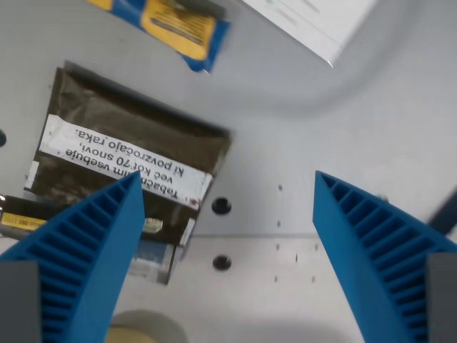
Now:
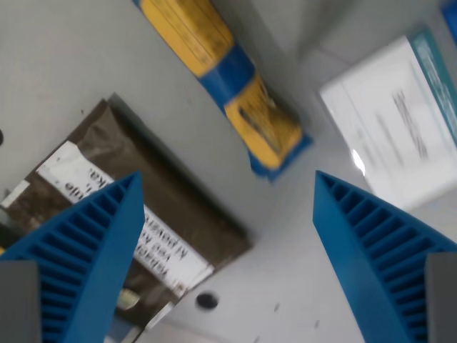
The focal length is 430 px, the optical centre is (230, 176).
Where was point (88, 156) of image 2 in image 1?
[69, 120]
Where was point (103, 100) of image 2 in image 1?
[58, 69]
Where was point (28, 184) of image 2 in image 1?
[37, 163]
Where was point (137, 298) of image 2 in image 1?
[161, 222]
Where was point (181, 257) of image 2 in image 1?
[181, 176]
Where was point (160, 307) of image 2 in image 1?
[185, 224]
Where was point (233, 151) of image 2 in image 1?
[176, 66]
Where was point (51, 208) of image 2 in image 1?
[63, 175]
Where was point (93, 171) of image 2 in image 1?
[79, 131]
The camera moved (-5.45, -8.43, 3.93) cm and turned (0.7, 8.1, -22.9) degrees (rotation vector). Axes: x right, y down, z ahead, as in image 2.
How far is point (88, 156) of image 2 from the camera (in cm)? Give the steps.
Same point in image 1: (69, 120)
Lens distortion: small
Without the rotation = (69, 120) rotated by (-0.7, -8.1, 22.9) degrees = (34, 48)
Shift in y = 48 - 156 = -108 px
Pixels from centre = 48 - 176 = -128 px
Depth = (focal length * move down - pixels from centre * move ahead) / shift = (430 * (-8.43) - (-128) * 3.93) / (-108) = (-3624.9 - (-503.04)) / (-108) = -3121.86 / (-108) = 28.9 cm
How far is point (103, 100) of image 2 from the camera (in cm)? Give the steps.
Same point in image 1: (58, 69)
Lens distortion: small
Without the rotation = (58, 69) rotated by (-0.7, -8.1, 22.9) degrees = (45, -6)
Shift in y = -6 - 100 = -106 px
Pixels from centre = -6 - 176 = -182 px
Depth = (focal length * move down - pixels from centre * move ahead) / shift = (430 * (-8.43) - (-182) * 3.93) / (-106) = (-3624.9 - (-715.26)) / (-106) = -2909.64 / (-106) = 27.4 cm
